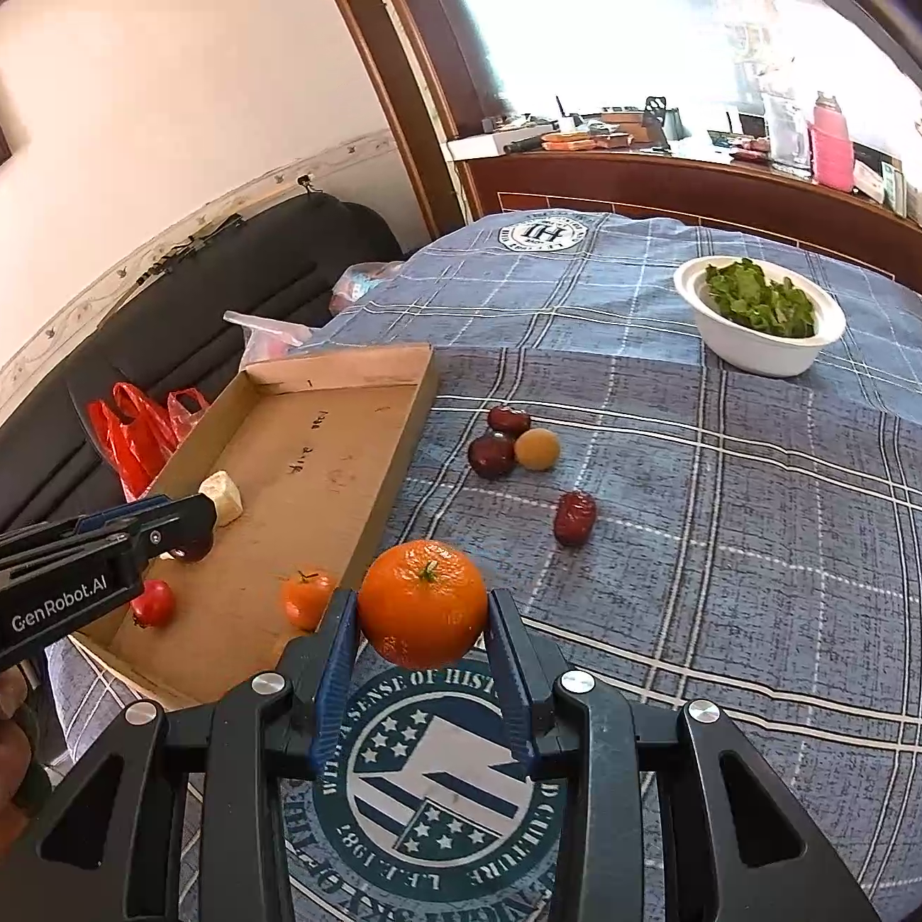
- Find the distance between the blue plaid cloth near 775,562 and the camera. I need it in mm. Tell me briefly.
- That's 166 mm.
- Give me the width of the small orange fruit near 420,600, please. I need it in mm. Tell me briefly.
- roughly 33 mm
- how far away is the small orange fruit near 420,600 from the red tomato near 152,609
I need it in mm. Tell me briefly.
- Best guess: 232 mm.
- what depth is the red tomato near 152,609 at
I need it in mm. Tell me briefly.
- 244 mm, roughly.
